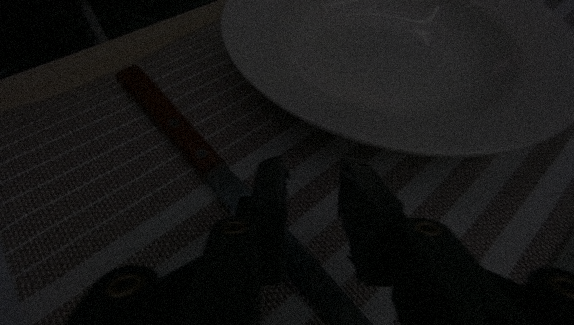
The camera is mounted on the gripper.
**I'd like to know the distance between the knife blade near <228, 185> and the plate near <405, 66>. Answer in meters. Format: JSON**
{"result_m": 0.140}

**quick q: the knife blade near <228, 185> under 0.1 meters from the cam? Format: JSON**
{"result": false}

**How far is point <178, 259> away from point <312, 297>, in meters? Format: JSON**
{"result_m": 0.059}

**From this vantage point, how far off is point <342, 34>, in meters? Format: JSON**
{"result_m": 0.212}

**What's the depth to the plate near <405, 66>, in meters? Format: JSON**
{"result_m": 0.195}

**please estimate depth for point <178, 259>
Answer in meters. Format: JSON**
{"result_m": 0.126}

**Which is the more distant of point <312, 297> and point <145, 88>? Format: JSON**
{"result": "point <145, 88>"}

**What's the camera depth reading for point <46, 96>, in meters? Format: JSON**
{"result_m": 0.209}

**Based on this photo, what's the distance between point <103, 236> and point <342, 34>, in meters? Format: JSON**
{"result_m": 0.194}

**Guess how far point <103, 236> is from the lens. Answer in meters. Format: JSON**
{"result_m": 0.131}

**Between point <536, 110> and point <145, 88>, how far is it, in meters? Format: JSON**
{"result_m": 0.208}

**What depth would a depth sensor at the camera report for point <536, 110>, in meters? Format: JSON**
{"result_m": 0.140}

